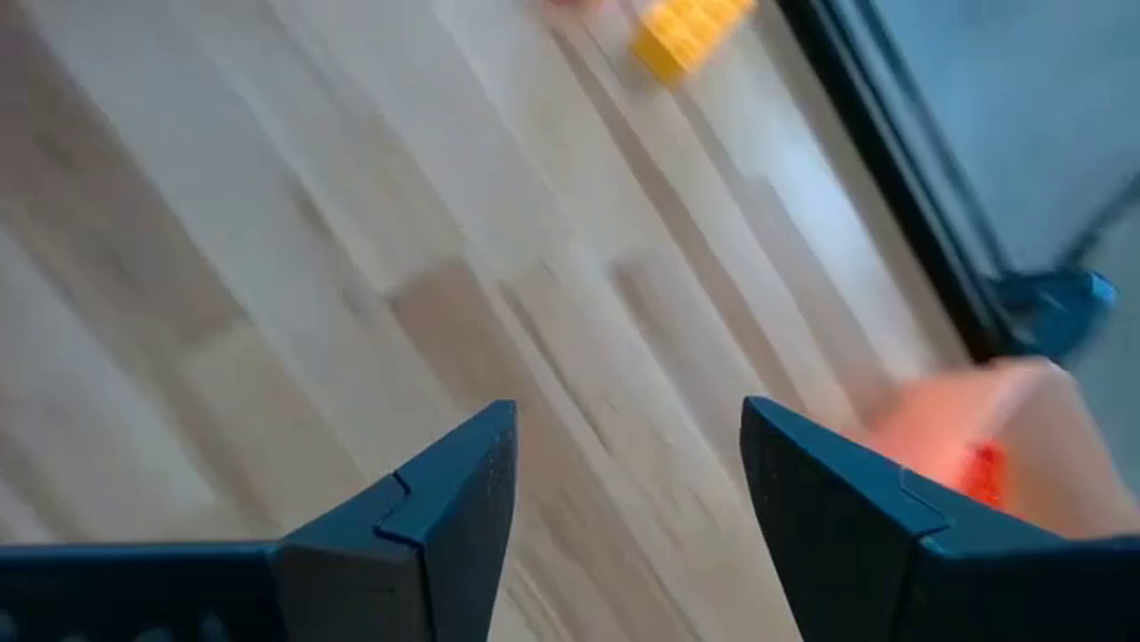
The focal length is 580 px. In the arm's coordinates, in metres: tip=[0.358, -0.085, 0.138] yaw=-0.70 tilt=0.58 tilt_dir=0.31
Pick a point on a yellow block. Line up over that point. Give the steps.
Yellow block: pixel (686, 25)
Spot straight below the gripper: (491, 405)
Error right in the picture ≈ 0.090 m
Error up in the picture ≈ 0.186 m
Picture right, in the arm's axes = (cos(yaw), sin(yaw)) = (cos(-0.70), sin(-0.70)) = (0.765, -0.644)
Picture up, in the arm's axes = (-sin(yaw), cos(yaw)) = (0.644, 0.765)
Move = error right × picture right + error up × picture up = 0.090 × (0.765, -0.644) + 0.186 × (0.644, 0.765) = (0.189, 0.084) m
Target = tip + move = (0.358, -0.085) + (0.189, 0.084) = (0.547, -0.001) m
Distance to move = √(0.189² + 0.084²) = 0.207 m
Lined up to begin with (within 0.02 m)? 0.207 ≥ 0.02, so no
